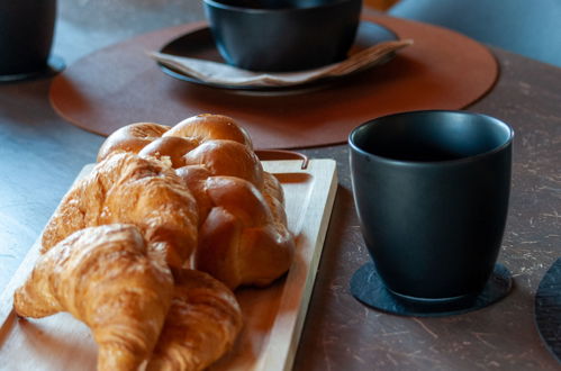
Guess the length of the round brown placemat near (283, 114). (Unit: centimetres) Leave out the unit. 36.3
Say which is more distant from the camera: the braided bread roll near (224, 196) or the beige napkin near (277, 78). beige napkin
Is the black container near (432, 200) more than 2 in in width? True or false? true
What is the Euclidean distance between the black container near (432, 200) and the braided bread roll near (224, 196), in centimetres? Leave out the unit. 12.6
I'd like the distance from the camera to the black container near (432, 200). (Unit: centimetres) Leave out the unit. 68.5
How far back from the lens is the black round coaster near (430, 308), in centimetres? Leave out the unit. 71.6
